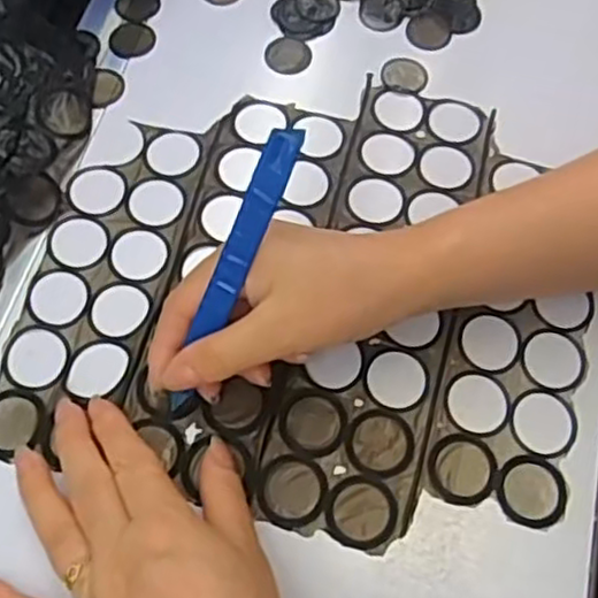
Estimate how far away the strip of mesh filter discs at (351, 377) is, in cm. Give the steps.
Opposite edges: (420, 96), (315, 528)
Actual span across the view ≈ 23.3 cm
Span in pixels = sqrt((420 - 315)^2 + (528 - 96)^2) = 445 px
Focal length ≈ 790 px
Depth = focal length * actual span / span in pixels = 790 * 23.3 / 445 = 41.4 cm
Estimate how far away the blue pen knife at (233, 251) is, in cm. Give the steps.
Opposite edges: (291, 127), (175, 411)
Actual span across the view ≈ 13.4 cm
Span in pixels = sqrt((291 - 175)^2 + (411 - 127)^2) = 307 px
Depth = focal length * actual span / span in pixels = 790 * 13.4 / 307 = 34.5 cm
